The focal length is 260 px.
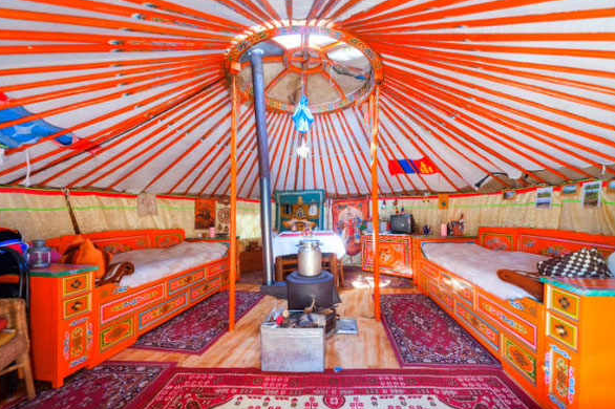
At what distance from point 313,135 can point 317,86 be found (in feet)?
4.22

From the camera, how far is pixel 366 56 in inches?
106

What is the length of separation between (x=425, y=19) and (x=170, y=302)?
420 centimetres

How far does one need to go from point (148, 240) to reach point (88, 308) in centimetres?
280

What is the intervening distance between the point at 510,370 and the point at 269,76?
4.48 meters

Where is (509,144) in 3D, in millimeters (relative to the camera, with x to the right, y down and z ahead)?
(2771, -827, 3494)

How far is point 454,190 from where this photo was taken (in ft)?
18.5

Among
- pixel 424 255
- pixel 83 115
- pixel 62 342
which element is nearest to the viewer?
pixel 62 342

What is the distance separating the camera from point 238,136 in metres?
4.71

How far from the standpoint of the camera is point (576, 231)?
3511 mm

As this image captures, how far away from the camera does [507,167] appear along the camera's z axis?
405 centimetres

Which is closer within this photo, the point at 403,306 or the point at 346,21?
the point at 346,21

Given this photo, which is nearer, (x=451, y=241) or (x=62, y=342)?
(x=62, y=342)

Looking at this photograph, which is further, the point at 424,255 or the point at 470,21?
the point at 424,255

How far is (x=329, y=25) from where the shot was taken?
2321 mm

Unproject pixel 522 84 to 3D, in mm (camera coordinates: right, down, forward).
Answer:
(1951, -1091, 2315)

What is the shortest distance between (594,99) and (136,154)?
210 inches

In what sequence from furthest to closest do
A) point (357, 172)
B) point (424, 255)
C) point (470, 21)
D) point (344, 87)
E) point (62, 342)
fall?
point (357, 172)
point (424, 255)
point (344, 87)
point (62, 342)
point (470, 21)

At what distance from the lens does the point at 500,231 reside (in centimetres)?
461

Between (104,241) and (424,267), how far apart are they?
5449mm

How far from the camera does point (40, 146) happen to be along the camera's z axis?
2945 mm

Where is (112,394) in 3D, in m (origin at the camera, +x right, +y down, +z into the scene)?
(-1.56, 1.53, 2.11)

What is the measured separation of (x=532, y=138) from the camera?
3144 millimetres
